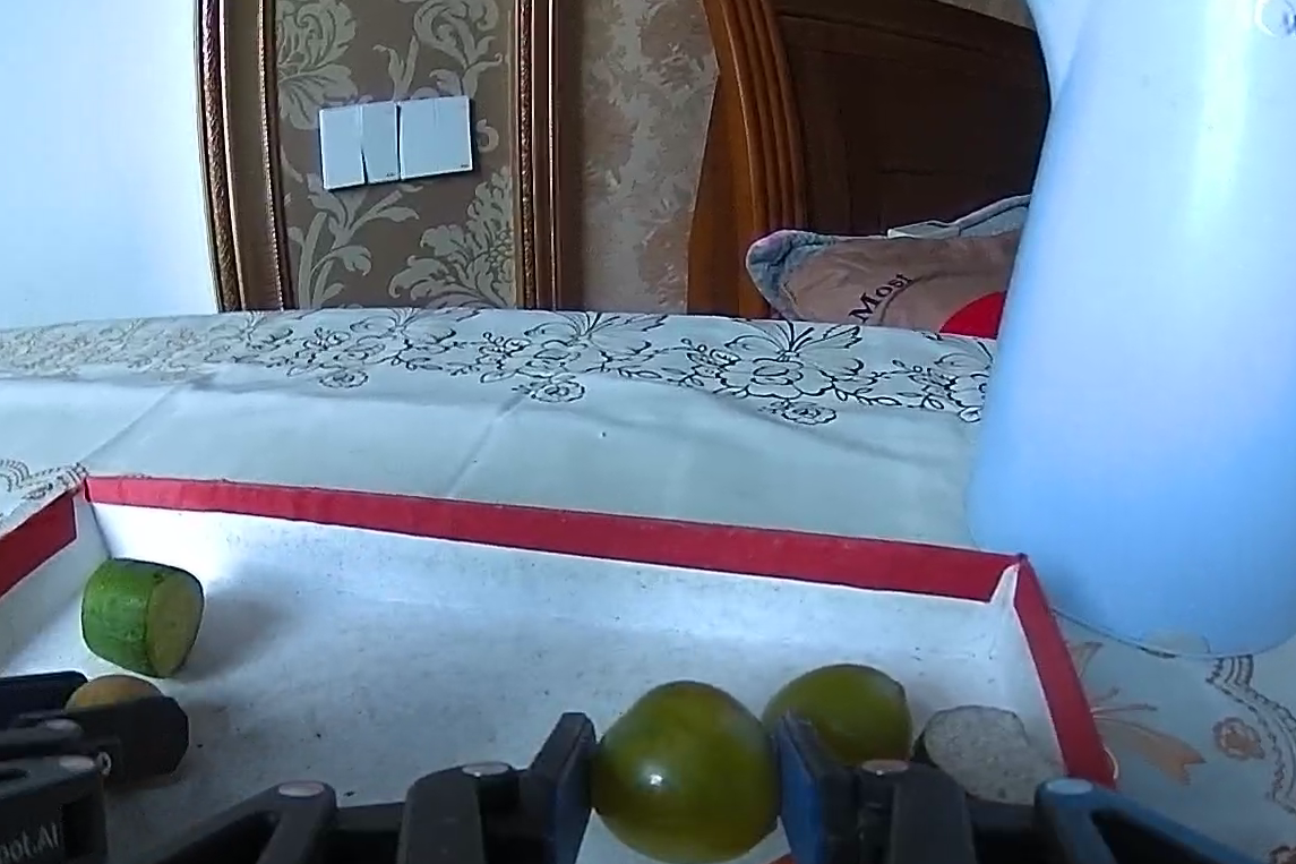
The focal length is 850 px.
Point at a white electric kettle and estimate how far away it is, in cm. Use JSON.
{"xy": [1187, 404], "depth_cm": 21.8}
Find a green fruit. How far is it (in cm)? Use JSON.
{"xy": [685, 772], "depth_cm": 12.2}
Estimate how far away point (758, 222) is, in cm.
103.9
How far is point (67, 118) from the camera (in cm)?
62.7
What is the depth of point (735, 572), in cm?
22.9
